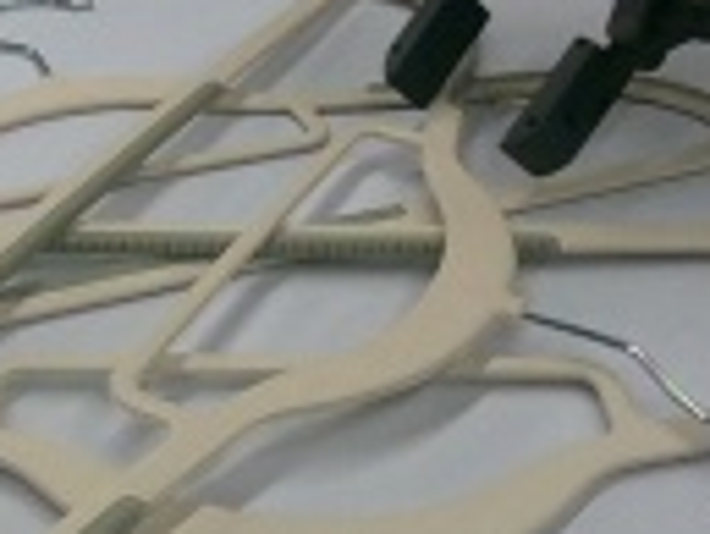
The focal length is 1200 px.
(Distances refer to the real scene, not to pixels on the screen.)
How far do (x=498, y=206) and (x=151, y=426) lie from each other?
0.455 ft

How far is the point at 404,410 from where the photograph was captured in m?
0.295

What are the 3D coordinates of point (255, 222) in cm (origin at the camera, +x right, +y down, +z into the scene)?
(-3.0, -1.3, 35.3)

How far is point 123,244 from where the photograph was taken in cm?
33.9

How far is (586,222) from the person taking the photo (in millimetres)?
370

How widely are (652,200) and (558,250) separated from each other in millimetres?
46

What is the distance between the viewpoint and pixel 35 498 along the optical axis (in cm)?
26.3

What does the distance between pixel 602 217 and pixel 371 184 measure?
0.070 m

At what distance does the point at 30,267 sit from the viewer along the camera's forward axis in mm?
330

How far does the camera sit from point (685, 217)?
376 mm

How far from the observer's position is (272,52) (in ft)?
1.486

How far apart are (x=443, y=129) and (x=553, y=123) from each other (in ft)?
0.192

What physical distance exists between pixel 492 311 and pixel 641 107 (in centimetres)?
14.1

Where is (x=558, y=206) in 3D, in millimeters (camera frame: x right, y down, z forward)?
(60, -19, 378)

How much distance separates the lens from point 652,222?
14.67 inches

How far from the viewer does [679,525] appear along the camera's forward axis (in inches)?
10.76

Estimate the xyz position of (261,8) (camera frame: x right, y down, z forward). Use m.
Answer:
(-0.039, -0.106, 0.487)

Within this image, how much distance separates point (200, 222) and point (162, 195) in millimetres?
22
